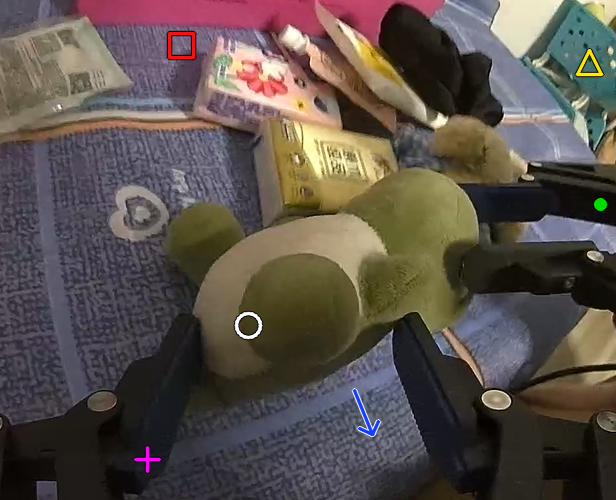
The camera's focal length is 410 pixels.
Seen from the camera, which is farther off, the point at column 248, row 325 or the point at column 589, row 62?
The point at column 589, row 62 lies farther out.
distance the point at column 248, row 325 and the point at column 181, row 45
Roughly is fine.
Just about 188 millimetres.
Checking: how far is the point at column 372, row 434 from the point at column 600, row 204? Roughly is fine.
Somewhere around 142 millimetres.
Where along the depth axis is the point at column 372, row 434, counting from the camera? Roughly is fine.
The depth is 148 millimetres.
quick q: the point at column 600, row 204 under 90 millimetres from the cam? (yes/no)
no
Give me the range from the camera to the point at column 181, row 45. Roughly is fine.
Approximately 210 millimetres.
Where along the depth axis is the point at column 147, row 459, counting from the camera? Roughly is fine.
Approximately 68 millimetres.
